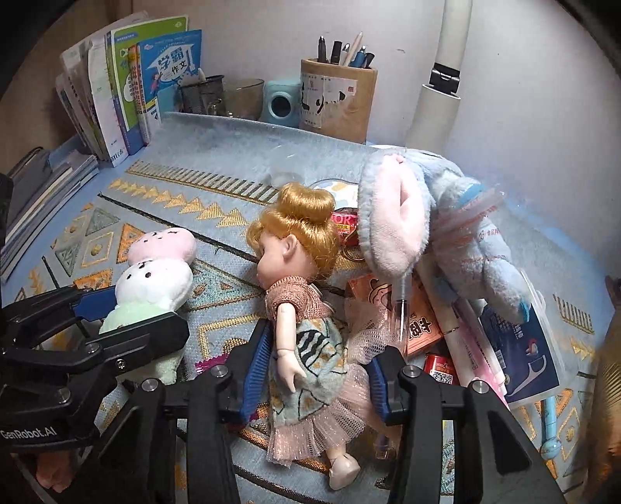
Question: Find the depth of point (208, 333). A rough figure will do.
Answer: 13 cm

Question: the camera and point (276, 178) more than 10 cm apart?
Answer: Yes

Question: For this photo, is point (391, 118) or point (315, 438) closer to the camera?
Answer: Point (315, 438)

Question: which one closer to camera, point (325, 258) or point (139, 107)?
Answer: Point (325, 258)

Question: How far into the scene is point (188, 170), counting from the camera? A rough figure will do.
Answer: 24 cm

